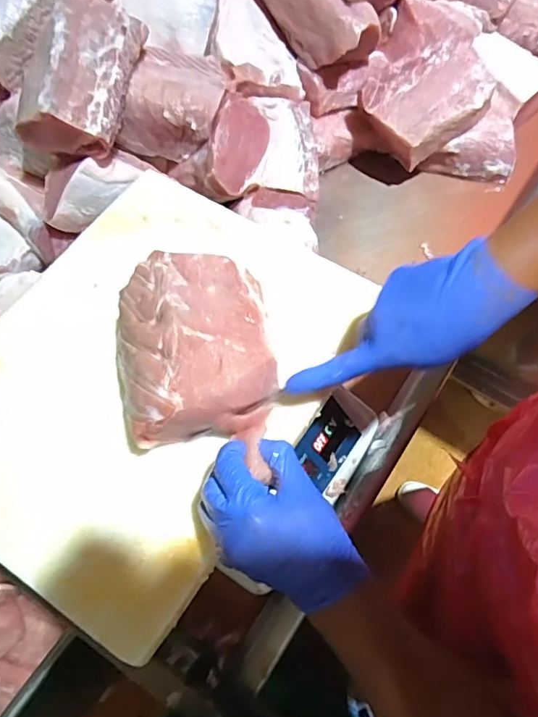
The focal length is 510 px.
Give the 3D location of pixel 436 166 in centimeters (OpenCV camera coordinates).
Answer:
(25.7, -29.1, 75.6)

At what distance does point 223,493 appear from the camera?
0.353 meters

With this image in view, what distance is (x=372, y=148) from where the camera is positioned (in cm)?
77.6

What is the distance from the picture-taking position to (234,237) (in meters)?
0.542

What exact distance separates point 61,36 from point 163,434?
0.494 m

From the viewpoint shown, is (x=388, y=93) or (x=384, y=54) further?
(x=384, y=54)

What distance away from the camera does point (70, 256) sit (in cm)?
54.0

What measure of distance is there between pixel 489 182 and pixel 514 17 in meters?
0.311

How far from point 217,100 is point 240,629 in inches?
25.17

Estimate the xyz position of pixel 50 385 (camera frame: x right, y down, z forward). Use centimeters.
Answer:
(-19.5, 2.6, 48.8)

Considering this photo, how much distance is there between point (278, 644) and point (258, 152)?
59.0 centimetres

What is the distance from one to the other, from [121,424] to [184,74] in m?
0.489

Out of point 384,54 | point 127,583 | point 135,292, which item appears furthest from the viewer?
point 384,54

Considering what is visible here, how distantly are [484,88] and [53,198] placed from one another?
1.920 ft

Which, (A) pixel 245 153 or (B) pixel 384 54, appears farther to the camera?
(B) pixel 384 54

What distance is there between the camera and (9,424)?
474 mm

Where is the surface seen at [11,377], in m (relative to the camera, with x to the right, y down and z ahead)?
(-0.230, 0.019, 0.492)

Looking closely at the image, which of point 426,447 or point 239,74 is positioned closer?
point 239,74

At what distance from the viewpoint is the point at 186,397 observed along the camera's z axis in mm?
394

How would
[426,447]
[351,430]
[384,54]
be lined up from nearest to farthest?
[351,430] → [384,54] → [426,447]

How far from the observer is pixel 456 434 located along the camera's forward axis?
4.600 feet

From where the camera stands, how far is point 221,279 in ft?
1.448

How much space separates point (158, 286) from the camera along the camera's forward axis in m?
0.438
